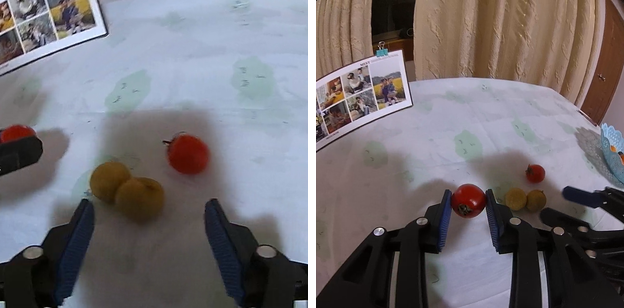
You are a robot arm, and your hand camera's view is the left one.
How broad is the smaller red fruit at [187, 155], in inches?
Looks like 1.1 inches.
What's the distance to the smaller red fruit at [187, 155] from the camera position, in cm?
Maybe 15.3 centimetres.
